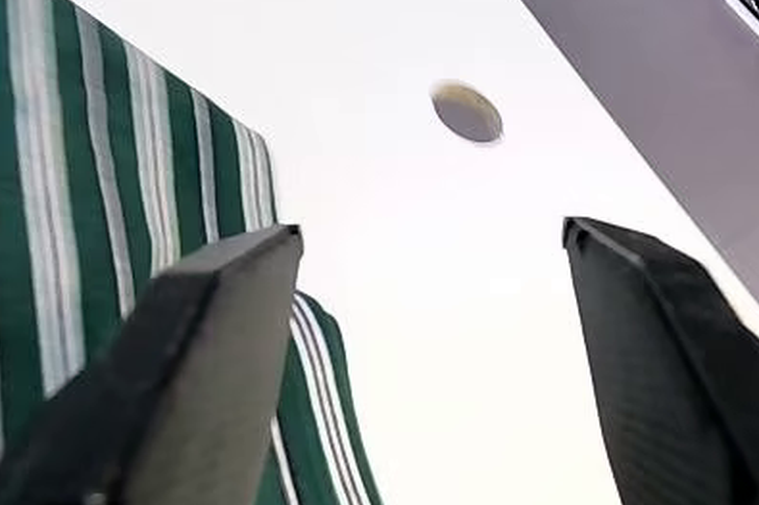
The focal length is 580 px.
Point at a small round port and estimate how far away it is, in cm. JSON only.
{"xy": [465, 112], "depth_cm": 35.6}
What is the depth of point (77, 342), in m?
0.169
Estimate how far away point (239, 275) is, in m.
0.076
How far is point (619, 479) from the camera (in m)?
0.079
